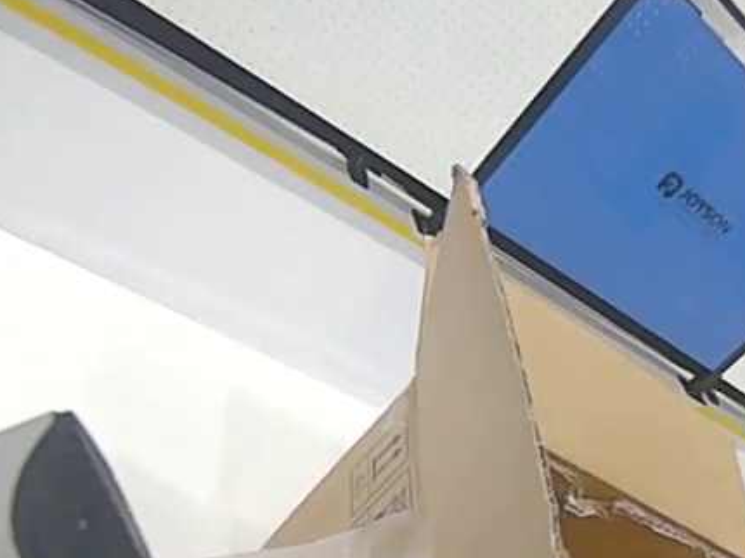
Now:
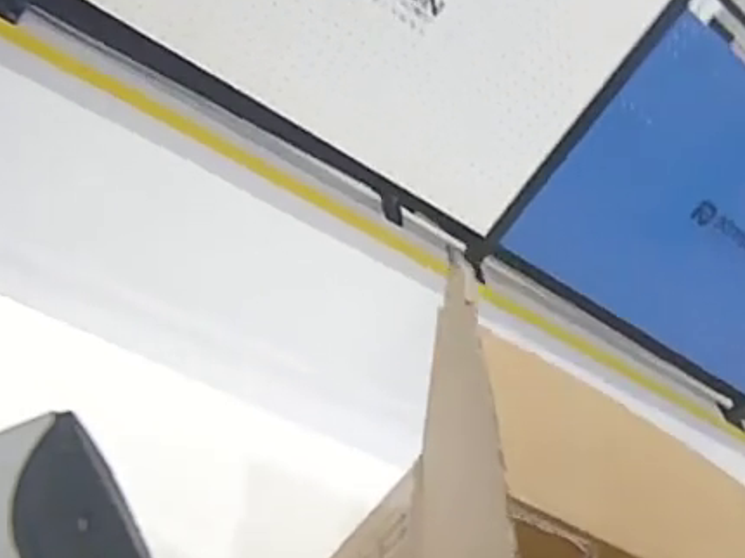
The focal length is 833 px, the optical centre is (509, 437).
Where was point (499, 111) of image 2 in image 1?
[469, 74]
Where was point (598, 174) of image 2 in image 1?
[566, 142]
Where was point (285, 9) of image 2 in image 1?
out of view
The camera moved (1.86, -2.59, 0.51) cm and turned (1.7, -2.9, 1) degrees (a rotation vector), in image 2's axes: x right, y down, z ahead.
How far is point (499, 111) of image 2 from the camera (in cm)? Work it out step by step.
Same point in image 1: (469, 74)
Lens distortion: small
With the camera's turn undone = (469, 74) rotated by (-1.7, 2.9, -1) degrees = (505, 104)
Disparity in y = 104 − 111 = -7 px, too small to triangulate
Estimated depth ≈ 251.2 cm
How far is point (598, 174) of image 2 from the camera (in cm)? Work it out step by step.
Same point in image 1: (566, 142)
Lens distortion: small
With the camera's turn undone = (566, 142) rotated by (-1.7, 2.9, -1) degrees = (603, 167)
Disparity in y = 167 − 174 = -7 px, too small to triangulate
Estimated depth ≈ 270.8 cm
